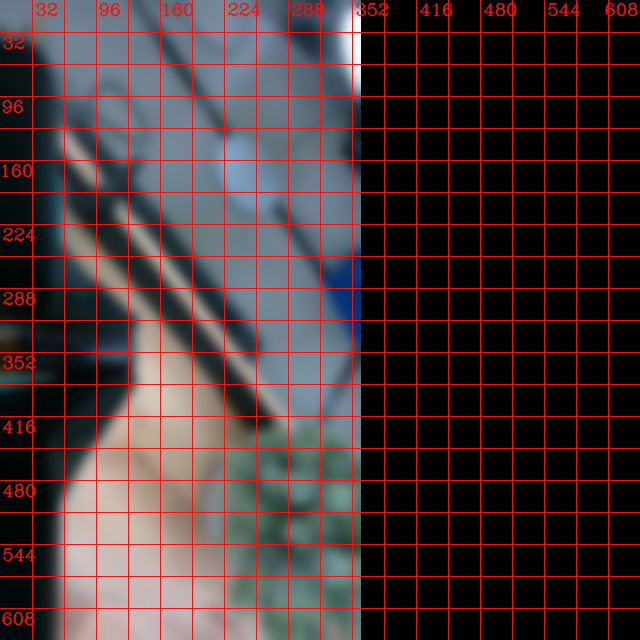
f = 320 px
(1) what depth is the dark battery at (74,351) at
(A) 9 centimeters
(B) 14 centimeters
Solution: (A) 9 centimeters
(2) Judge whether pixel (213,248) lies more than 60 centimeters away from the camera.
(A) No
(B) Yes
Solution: (B) Yes
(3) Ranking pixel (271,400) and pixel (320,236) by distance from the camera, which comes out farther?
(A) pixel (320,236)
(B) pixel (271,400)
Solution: (A) pixel (320,236)
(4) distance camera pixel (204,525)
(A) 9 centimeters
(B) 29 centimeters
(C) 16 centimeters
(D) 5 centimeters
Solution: (B) 29 centimeters
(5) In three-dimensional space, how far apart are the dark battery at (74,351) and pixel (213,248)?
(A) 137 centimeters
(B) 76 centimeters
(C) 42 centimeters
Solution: (A) 137 centimeters
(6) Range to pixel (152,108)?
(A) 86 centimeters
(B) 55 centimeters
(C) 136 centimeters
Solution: (C) 136 centimeters
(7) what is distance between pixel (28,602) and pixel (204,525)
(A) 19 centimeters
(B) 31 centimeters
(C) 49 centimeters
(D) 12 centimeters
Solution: (B) 31 centimeters
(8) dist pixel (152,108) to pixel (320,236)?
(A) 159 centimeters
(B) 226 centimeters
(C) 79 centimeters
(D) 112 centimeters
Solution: (D) 112 centimeters
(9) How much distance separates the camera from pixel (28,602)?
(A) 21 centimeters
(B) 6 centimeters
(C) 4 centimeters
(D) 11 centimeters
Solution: (C) 4 centimeters
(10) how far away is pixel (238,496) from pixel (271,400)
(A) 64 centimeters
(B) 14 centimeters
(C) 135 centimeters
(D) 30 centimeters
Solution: (B) 14 centimeters
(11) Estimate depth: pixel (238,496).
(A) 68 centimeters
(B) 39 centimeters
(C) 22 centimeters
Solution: (C) 22 centimeters
